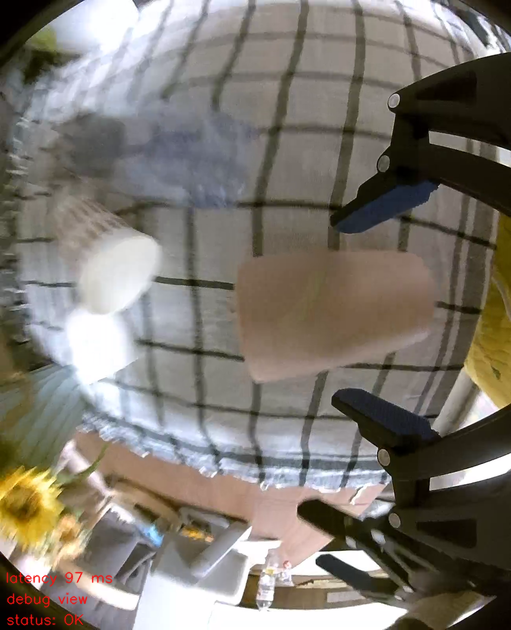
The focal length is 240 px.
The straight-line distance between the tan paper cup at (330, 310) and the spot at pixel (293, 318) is 2 cm.
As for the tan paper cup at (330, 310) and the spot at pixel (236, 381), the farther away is the spot at pixel (236, 381).
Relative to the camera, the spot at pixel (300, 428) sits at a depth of 21 cm.
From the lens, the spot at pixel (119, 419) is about 25 cm away.
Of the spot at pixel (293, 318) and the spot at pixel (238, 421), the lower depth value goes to the spot at pixel (293, 318).
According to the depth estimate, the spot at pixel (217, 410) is 22 cm from the camera.
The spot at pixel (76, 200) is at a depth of 13 cm.
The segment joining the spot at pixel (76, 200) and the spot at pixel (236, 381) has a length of 21 cm.
